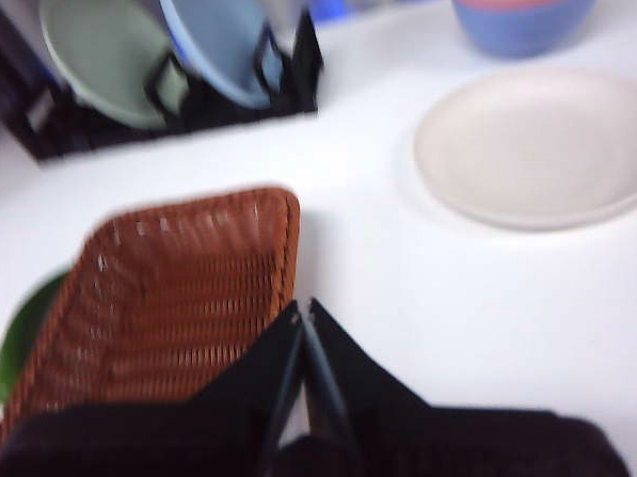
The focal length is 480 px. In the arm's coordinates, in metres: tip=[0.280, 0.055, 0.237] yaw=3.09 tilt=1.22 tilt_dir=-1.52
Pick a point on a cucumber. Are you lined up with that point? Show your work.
Cucumber: pixel (19, 339)
Where the gripper would land if lowered vertically: below the picture
Offset right in the picture ≈ -0.269 m
Offset up in the picture ≈ 0.133 m
Picture right, in the arm's axes = (cos(yaw), sin(yaw)) = (cos(3.09), sin(3.09)) = (-0.999, 0.052)
Picture up, in the arm's axes = (-sin(yaw), cos(yaw)) = (-0.052, -0.999)
Move = offset right × picture right + offset up × picture up = -0.269 × (-0.999, 0.052) + 0.133 × (-0.052, -0.999) = (0.262, -0.147) m
Target = tip + move = (0.280, 0.055) + (0.262, -0.147) = (0.542, -0.092) m
Length of the move = √(0.262² + (-0.147)²) = 0.300 m
Lined up (within 0.02 m)? 0.300 ≥ 0.02, so no
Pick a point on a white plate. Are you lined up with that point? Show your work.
White plate: pixel (530, 146)
Where the gripper would land if lowered vertically: below the picture
Offset right in the picture ≈ 0.162 m
Offset up in the picture ≈ 0.288 m
Picture right, in the arm's axes = (cos(yaw), sin(yaw)) = (cos(3.09), sin(3.09)) = (-0.999, 0.052)
Picture up, in the arm's axes = (-sin(yaw), cos(yaw)) = (-0.052, -0.999)
Move = offset right × picture right + offset up × picture up = 0.162 × (-0.999, 0.052) + 0.288 × (-0.052, -0.999) = (-0.177, -0.279) m
Target = tip + move = (0.280, 0.055) + (-0.177, -0.279) = (0.103, -0.224) m
Length of the move = √((-0.177)² + (-0.279)²) = 0.330 m
Lined up (within 0.02 m)? 0.330 ≥ 0.02, so no
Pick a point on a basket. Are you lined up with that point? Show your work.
Basket: pixel (168, 305)
Where the gripper would land if lowered vertically: below the picture
Offset right in the picture ≈ -0.174 m
Offset up in the picture ≈ 0.179 m
Picture right, in the arm's axes = (cos(yaw), sin(yaw)) = (cos(3.09), sin(3.09)) = (-0.999, 0.052)
Picture up, in the arm's axes = (-sin(yaw), cos(yaw)) = (-0.052, -0.999)
Move = offset right × picture right + offset up × picture up = -0.174 × (-0.999, 0.052) + 0.179 × (-0.052, -0.999) = (0.165, -0.188) m
Target = tip + move = (0.280, 0.055) + (0.165, -0.188) = (0.445, -0.133) m
Length of the move = √(0.165² + (-0.188)²) = 0.250 m
Lined up (within 0.02 m)? 0.250 ≥ 0.02, so no
